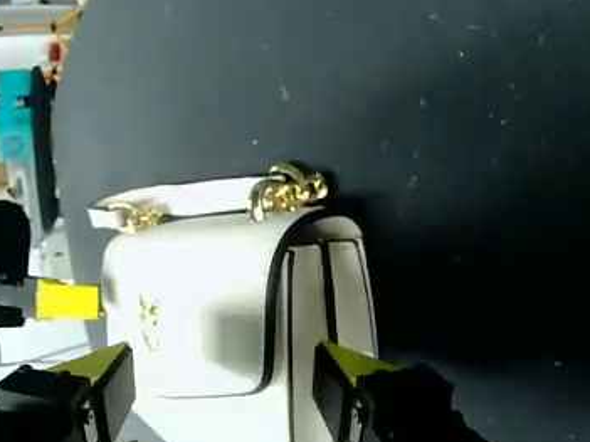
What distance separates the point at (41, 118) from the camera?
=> Maybe 1103 millimetres.
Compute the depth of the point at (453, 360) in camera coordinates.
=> About 115 millimetres from the camera.
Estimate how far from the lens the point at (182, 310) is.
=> About 138 millimetres.
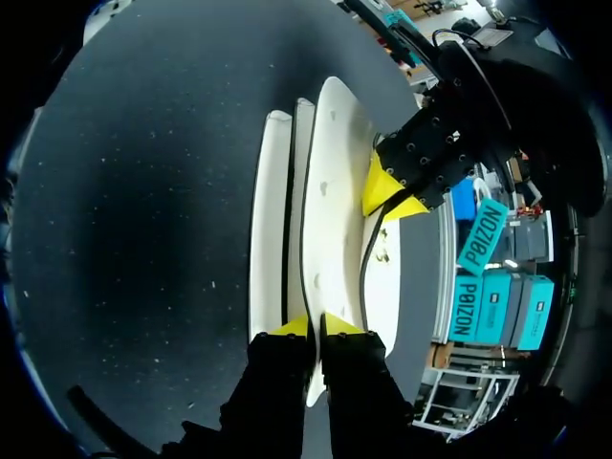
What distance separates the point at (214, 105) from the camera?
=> Maybe 101 millimetres.
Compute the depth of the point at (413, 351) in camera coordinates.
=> About 346 millimetres from the camera.
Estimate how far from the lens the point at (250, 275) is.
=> About 120 millimetres.
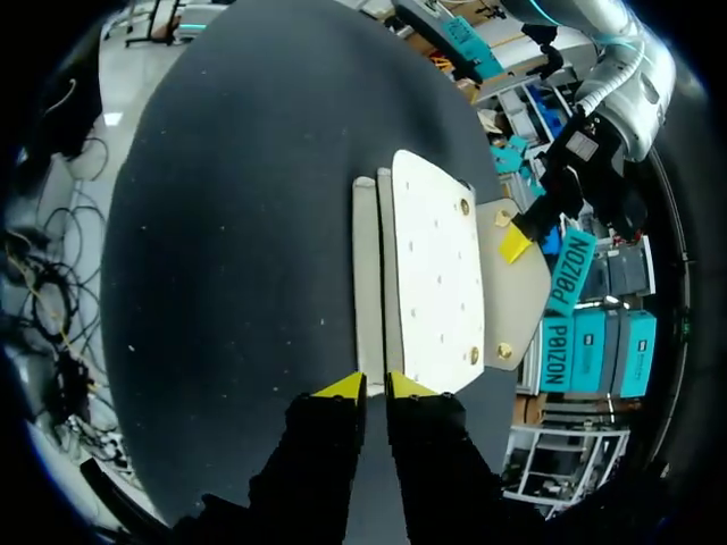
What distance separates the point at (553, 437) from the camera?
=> Maybe 1682 millimetres.
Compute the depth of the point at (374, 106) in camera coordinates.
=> About 243 millimetres from the camera.
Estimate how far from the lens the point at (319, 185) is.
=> About 185 millimetres.
